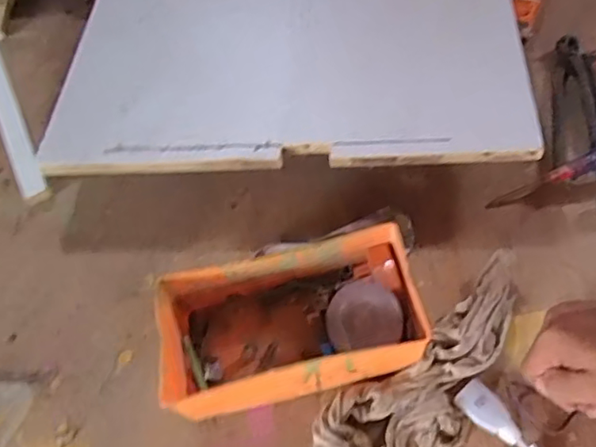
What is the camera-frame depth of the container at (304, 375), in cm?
55.1
